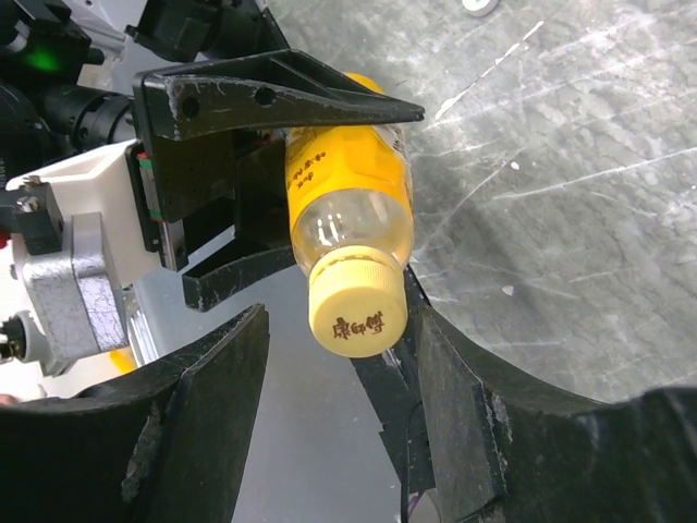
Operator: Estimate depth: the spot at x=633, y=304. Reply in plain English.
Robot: It's 0.316 m away.
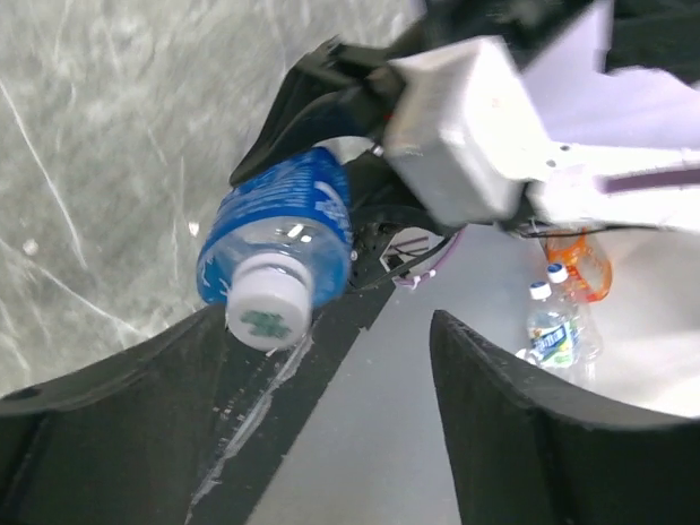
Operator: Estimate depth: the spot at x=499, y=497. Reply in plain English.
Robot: It's 0.082 m away.
